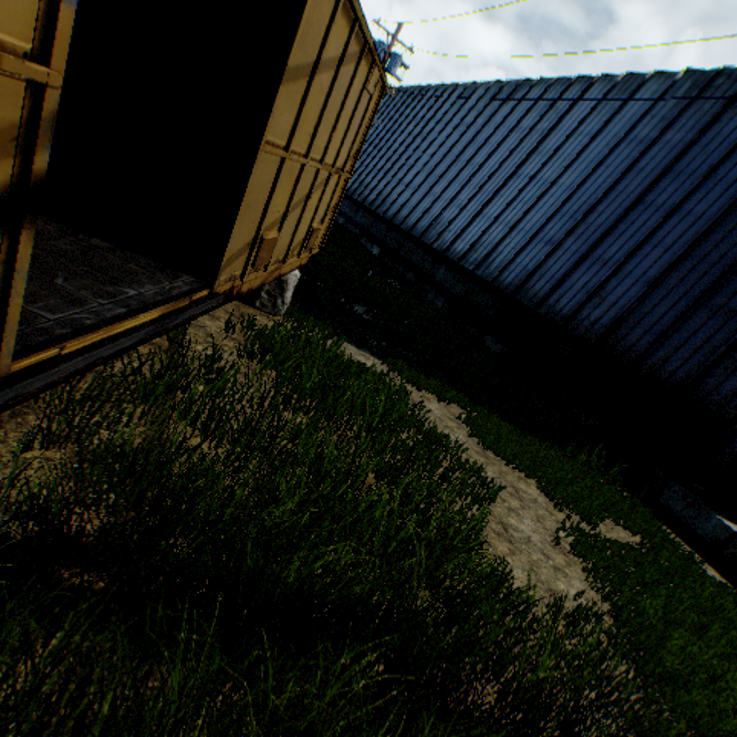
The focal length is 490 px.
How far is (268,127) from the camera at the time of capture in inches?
176

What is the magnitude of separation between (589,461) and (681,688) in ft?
19.8

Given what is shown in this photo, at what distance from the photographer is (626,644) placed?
185 inches

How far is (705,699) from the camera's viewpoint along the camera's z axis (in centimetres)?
437

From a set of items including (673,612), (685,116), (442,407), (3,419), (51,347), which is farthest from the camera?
(685,116)

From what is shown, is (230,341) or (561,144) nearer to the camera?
(230,341)

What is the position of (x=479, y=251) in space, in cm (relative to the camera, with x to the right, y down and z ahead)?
(461, -486, 2036)

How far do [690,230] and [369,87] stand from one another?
35.2 feet

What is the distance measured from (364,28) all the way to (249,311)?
14.1 feet

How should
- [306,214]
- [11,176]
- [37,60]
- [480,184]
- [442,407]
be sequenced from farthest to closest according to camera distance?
[480,184] > [442,407] > [306,214] > [11,176] > [37,60]

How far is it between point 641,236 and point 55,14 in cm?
1600

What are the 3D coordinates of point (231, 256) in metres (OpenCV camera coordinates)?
(-1.43, -1.18, 5.19)

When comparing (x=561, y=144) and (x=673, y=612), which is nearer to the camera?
(x=673, y=612)

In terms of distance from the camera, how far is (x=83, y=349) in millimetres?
3162

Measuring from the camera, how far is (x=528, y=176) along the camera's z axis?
20.6 meters

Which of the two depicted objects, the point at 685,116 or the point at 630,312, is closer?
the point at 630,312

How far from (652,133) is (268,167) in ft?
55.1

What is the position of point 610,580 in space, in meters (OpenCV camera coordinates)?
(3.00, 2.62, 5.92)

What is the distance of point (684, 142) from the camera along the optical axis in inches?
604

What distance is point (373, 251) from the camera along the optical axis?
91.7 ft

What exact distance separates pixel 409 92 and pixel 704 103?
2740cm

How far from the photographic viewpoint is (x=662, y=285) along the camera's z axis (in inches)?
520

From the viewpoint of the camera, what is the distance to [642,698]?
4108mm
